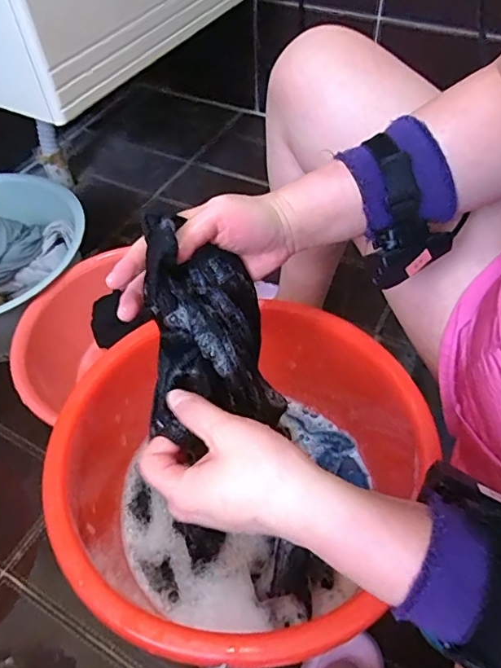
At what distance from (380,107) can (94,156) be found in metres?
0.960

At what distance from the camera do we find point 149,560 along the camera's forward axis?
1.784 ft

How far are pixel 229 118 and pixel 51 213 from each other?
0.656 m

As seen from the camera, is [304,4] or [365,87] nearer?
[365,87]

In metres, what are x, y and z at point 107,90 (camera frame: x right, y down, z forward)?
(-0.215, -0.367, 0.745)

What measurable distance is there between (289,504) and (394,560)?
0.190 ft

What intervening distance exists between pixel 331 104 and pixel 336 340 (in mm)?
240

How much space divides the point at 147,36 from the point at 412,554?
0.825 metres

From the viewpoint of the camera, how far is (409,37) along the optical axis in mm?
1071

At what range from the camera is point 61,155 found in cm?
113.5

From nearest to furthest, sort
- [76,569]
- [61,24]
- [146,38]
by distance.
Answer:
[76,569]
[146,38]
[61,24]

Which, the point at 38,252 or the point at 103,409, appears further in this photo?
the point at 38,252

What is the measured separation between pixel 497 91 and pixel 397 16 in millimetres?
805

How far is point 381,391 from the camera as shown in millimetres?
522

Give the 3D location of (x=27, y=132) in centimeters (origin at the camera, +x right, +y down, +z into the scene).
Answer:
(-52.5, -47.5, 116.9)

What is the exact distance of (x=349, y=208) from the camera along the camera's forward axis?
1.286 ft

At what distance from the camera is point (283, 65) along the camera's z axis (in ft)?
1.749

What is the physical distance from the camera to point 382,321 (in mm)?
910

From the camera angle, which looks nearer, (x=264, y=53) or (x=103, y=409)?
(x=103, y=409)

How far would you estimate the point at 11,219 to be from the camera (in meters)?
0.907

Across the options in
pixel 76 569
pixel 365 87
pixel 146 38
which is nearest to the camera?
pixel 76 569

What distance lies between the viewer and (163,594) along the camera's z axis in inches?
20.54

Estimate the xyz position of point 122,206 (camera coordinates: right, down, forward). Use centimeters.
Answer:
(-28.9, -28.8, 112.4)
